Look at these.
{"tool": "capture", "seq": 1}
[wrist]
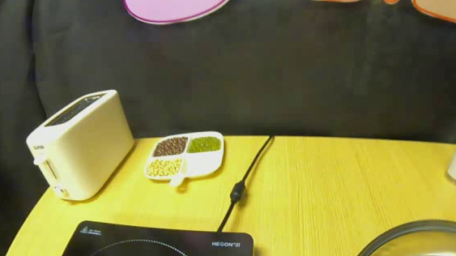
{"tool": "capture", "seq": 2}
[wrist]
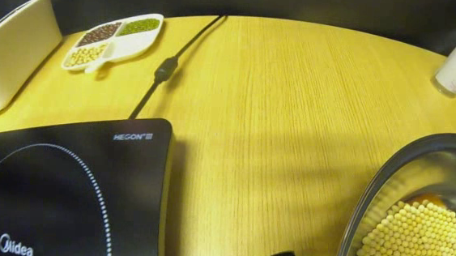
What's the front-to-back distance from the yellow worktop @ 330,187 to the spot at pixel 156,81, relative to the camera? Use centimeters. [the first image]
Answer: Close to 16.9 cm.
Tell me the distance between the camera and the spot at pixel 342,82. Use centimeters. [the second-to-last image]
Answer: I'd estimate 44.7 cm.
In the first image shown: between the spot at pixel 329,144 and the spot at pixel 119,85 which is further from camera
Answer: It would be the spot at pixel 119,85.
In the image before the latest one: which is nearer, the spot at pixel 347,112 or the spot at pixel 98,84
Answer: It looks like the spot at pixel 347,112 is nearer.
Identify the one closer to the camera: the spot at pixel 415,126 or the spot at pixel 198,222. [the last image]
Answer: The spot at pixel 198,222 is in front.
